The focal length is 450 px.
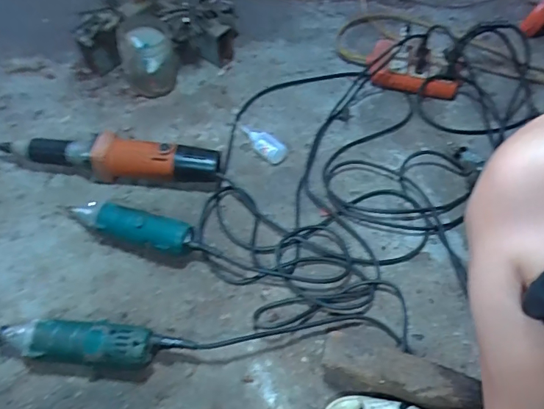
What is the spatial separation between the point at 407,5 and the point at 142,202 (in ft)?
2.550

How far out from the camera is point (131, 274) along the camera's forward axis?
2.160ft

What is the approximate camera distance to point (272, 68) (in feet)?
3.048

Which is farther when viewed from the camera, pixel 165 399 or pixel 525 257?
pixel 165 399

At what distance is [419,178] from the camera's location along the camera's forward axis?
766mm

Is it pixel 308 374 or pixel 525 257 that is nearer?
pixel 525 257

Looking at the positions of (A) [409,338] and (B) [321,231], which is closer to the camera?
(A) [409,338]

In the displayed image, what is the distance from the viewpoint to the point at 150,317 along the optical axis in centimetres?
61.1

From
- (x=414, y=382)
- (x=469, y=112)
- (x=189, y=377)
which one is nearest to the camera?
(x=414, y=382)

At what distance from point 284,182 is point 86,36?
46.8cm

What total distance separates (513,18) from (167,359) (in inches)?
38.77

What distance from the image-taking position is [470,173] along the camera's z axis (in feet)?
2.393

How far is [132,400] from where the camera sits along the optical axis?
55.4 centimetres

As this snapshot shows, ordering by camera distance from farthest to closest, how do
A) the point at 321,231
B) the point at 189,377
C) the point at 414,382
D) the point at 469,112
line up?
1. the point at 469,112
2. the point at 321,231
3. the point at 189,377
4. the point at 414,382

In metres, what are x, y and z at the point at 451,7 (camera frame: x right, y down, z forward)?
(0.418, -0.457, 1.039)

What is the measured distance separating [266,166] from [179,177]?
151mm

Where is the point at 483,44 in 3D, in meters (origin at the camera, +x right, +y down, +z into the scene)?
(0.445, -0.337, 0.941)

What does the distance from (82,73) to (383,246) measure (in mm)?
687

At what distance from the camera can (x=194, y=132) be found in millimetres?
829

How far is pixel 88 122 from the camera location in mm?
828

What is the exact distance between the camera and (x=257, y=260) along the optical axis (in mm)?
672

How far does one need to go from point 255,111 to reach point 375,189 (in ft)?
0.919

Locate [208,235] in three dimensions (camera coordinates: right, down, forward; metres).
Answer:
(-0.100, 0.049, 0.699)
